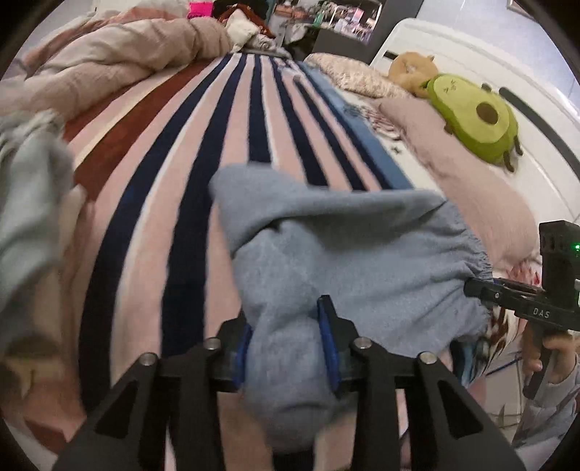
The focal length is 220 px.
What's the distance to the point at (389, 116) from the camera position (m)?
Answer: 0.569 meters
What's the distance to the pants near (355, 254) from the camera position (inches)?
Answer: 6.9 inches
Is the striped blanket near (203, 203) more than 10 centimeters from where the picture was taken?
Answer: Yes
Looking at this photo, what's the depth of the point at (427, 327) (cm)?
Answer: 15.9 centimeters
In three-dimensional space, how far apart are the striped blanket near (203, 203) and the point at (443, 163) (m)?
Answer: 0.499 meters
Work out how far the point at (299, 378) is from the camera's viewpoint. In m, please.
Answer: 0.090 meters
